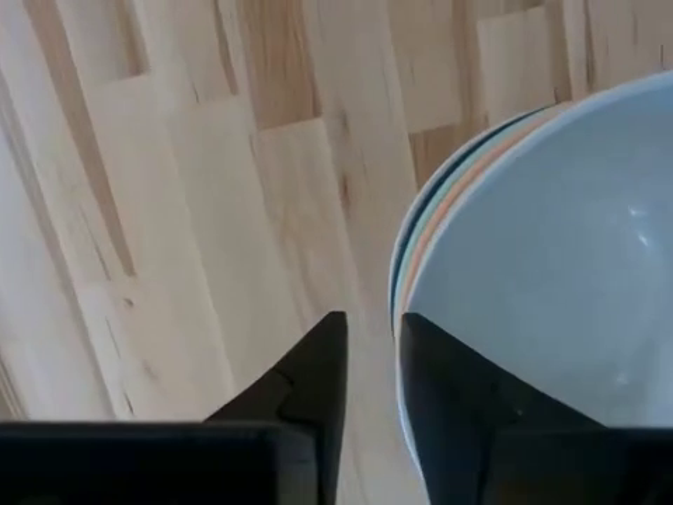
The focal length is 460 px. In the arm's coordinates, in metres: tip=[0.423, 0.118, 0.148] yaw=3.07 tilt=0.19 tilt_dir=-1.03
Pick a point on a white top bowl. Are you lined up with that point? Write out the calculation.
White top bowl: at (621, 191)
Spot straight below the gripper: (387, 235)
Gap right in the picture ≈ 0.076 m
Gap up in the picture ≈ 0.032 m
Picture right, in the arm's axes = (cos(yaw), sin(yaw)) = (cos(3.07), sin(3.07)) = (-0.997, 0.072)
Picture up, in the arm's axes = (-sin(yaw), cos(yaw)) = (-0.072, -0.997)
Move = gap right × picture right + gap up × picture up = 0.076 × (-0.997, 0.072) + 0.032 × (-0.072, -0.997) = (-0.078, -0.026) m
New position = tip + move = (0.423, 0.118) + (-0.078, -0.026) = (0.345, 0.092) m
Distance to move = √((-0.078)² + (-0.026)²) = 0.082 m
Lined up (within 0.02 m)? 0.082 ≥ 0.02, so no
